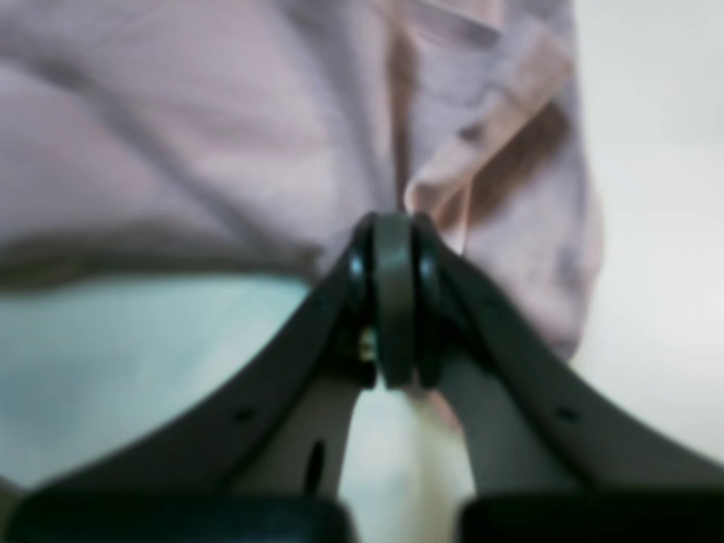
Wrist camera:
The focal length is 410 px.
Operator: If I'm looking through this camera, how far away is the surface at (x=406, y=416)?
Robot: 16.5cm
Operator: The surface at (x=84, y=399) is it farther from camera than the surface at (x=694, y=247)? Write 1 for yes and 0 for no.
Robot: 1
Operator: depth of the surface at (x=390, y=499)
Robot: 17.0cm
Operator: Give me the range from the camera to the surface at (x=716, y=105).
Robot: 13.8cm
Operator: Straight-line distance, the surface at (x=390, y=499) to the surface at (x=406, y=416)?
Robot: 3.7cm
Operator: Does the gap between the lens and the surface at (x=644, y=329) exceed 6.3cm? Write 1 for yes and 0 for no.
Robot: 1
